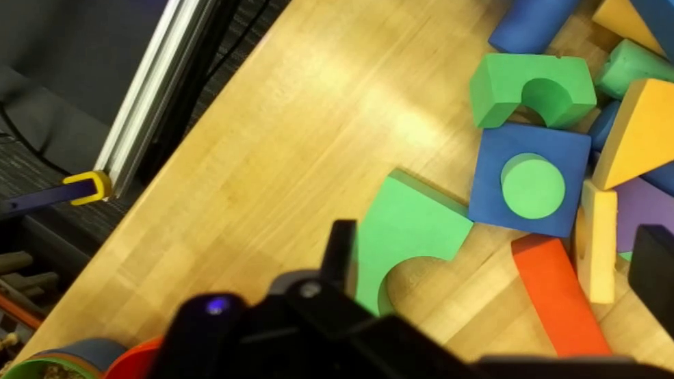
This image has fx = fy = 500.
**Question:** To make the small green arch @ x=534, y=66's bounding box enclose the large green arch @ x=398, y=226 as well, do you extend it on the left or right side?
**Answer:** left

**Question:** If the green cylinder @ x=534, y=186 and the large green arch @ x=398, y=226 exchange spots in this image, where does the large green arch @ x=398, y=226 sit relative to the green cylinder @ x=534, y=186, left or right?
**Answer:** right

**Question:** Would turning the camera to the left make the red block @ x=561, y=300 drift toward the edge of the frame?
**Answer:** yes

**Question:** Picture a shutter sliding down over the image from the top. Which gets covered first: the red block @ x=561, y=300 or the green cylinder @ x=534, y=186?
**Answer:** the green cylinder

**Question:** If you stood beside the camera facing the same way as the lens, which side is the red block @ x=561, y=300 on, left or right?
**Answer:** right

